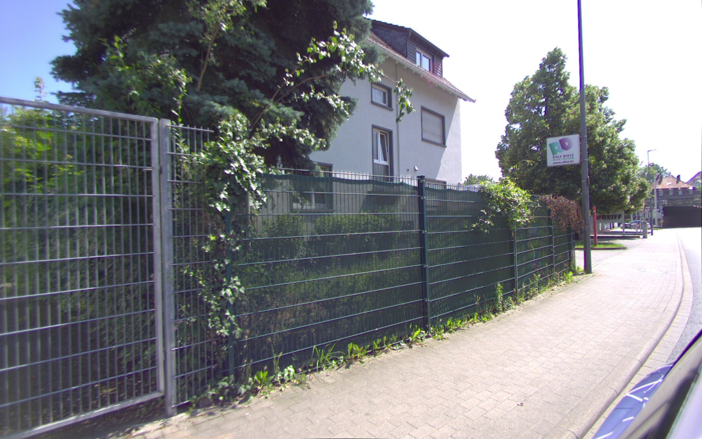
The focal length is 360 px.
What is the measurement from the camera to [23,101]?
2190 millimetres

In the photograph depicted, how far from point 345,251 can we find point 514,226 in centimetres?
355

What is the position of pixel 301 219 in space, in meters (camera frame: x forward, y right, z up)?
(3.40, -0.42, -0.04)

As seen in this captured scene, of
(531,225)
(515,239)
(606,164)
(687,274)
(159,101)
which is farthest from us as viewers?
(606,164)

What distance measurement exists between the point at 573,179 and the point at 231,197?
24.2 m

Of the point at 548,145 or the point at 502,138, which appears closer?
the point at 548,145

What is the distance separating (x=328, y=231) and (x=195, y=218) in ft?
4.08

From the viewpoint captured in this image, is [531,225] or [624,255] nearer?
[531,225]

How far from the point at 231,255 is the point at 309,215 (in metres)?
0.84

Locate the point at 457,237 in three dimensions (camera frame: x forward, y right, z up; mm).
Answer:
(4948, 1512, -297)

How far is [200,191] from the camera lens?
2.94 metres

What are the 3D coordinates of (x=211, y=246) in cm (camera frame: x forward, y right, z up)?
(290, -108, -24)

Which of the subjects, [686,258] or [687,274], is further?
[686,258]

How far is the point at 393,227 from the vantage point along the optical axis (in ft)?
13.6

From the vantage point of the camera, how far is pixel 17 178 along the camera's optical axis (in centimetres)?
647

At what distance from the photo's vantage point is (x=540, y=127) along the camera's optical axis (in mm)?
22340

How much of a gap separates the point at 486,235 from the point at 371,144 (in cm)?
813

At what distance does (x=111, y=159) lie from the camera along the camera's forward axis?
2419mm

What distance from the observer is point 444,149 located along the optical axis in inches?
673

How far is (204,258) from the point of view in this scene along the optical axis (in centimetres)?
291

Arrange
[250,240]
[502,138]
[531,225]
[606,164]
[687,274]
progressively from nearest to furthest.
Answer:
[250,240], [531,225], [687,274], [606,164], [502,138]

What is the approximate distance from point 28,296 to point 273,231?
19.5ft

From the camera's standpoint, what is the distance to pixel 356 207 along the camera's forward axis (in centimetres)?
381
